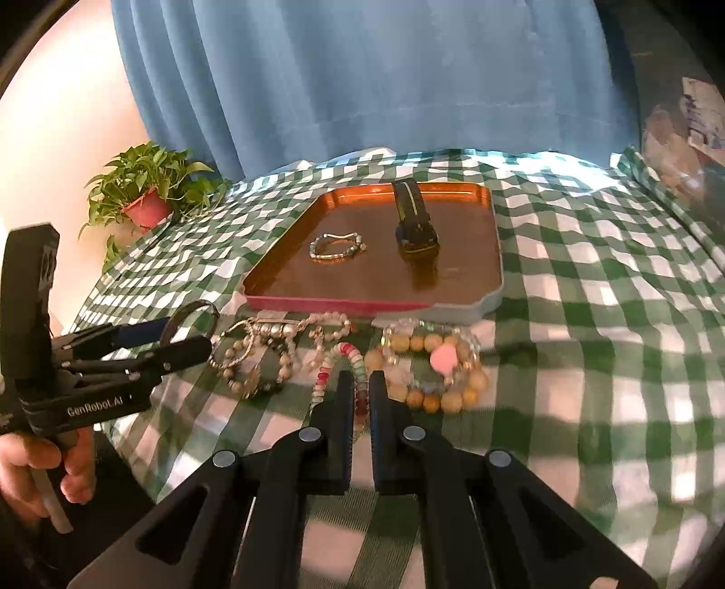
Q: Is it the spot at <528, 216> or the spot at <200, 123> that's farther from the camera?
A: spot at <200, 123>
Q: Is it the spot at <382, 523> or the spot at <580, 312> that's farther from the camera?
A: spot at <580, 312>
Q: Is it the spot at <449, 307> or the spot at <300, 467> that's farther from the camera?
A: spot at <449, 307>
